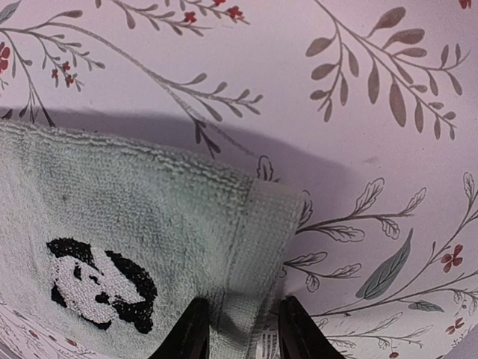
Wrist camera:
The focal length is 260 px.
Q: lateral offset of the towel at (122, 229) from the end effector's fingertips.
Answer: Left 4.2 centimetres.
